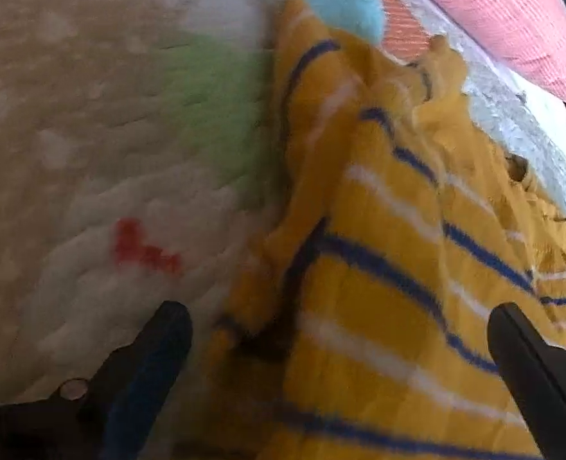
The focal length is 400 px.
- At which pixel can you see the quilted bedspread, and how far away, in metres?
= (x=22, y=118), 0.10m
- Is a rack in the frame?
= No.
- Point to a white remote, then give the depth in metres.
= No white remote in this image.
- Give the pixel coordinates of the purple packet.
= Can't see any purple packet.
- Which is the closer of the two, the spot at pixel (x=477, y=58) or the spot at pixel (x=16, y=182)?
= spot at pixel (x=16, y=182)
